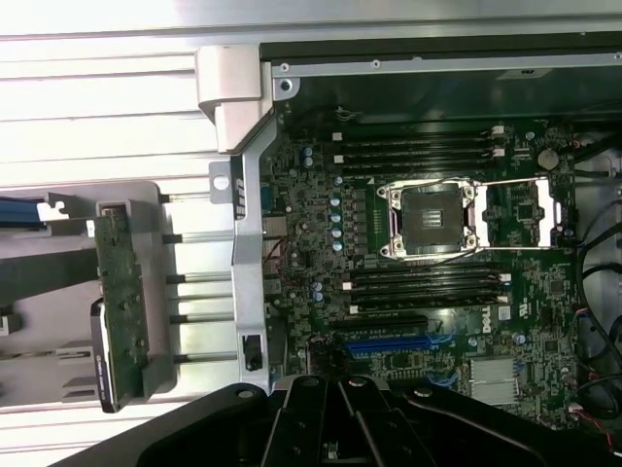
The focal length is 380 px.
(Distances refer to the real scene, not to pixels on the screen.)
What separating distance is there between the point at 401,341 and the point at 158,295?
0.24 m

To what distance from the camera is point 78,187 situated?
364 mm

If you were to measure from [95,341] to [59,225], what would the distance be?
114 mm

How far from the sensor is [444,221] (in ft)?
1.18

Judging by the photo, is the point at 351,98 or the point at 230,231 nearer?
the point at 351,98

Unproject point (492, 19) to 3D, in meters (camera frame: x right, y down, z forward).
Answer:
(0.177, -0.212, 0.367)

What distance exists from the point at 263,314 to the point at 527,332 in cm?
28.8

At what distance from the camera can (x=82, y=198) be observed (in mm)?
364

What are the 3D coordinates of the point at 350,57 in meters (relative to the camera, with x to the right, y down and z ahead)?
(0.022, -0.098, 0.207)

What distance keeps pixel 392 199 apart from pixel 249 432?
0.29 metres

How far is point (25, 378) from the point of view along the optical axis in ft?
1.20

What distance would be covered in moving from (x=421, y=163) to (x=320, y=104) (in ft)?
0.43

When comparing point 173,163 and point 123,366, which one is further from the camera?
point 173,163

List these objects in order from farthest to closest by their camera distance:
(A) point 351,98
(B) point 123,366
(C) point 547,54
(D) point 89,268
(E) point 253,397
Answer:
(D) point 89,268
(B) point 123,366
(A) point 351,98
(C) point 547,54
(E) point 253,397

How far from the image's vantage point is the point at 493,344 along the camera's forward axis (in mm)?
366

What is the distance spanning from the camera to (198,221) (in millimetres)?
373

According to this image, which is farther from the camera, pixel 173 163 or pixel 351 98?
pixel 173 163

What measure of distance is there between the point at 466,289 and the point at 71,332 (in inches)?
15.06

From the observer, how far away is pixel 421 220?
35.9 cm

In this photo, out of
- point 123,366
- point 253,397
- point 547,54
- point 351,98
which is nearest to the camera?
point 253,397

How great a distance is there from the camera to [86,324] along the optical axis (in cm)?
36.8

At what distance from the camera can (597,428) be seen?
365mm

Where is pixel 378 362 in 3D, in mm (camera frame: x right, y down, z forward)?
(65, 119, 365)
